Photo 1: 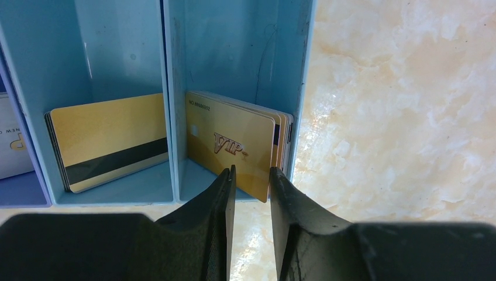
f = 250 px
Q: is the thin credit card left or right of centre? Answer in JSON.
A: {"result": "left"}
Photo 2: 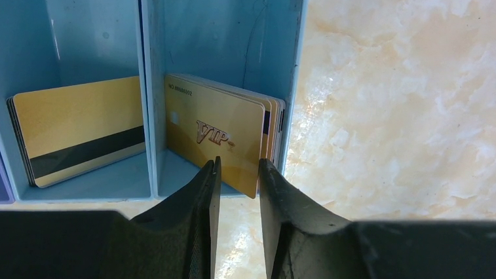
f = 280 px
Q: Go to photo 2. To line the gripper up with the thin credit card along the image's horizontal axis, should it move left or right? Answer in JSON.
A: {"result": "left"}
